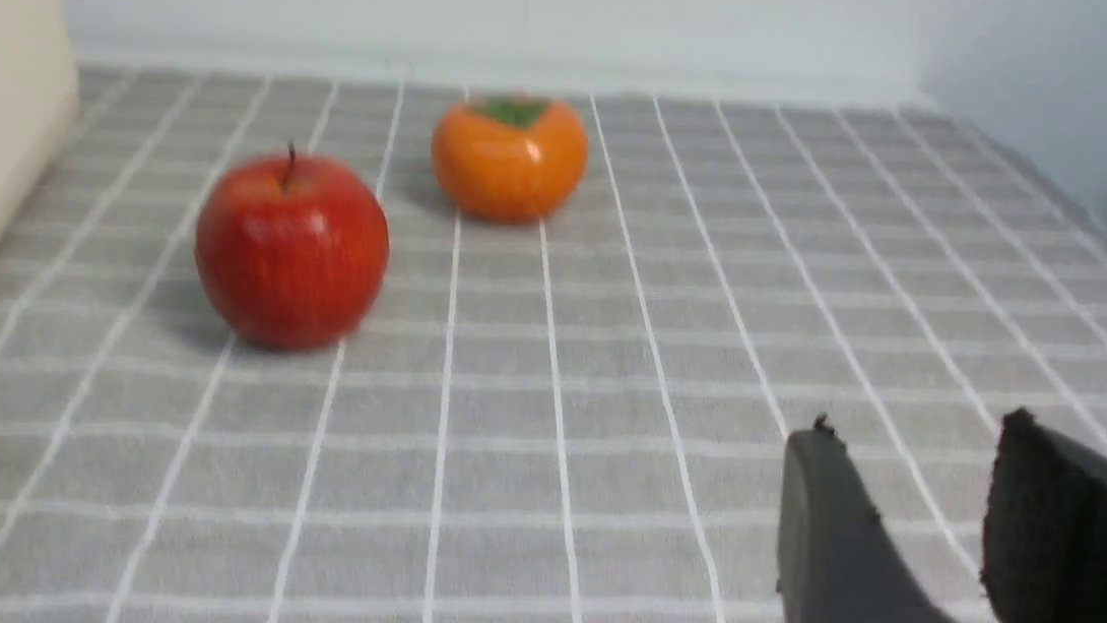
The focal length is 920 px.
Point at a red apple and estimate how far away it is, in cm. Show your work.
Position in the image: (292, 235)
Edges: (261, 346), (319, 156)
Size in pixels = √((319 - 261)² + (346 - 156)²) = 199 px
Physical size ≈ 8.6 cm
Distance = focal length · physical size / size in pixels = 920 · 8.6 / 199 = 39.8 cm
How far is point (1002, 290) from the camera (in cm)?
50.4
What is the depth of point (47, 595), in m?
0.291
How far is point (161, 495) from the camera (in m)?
0.330
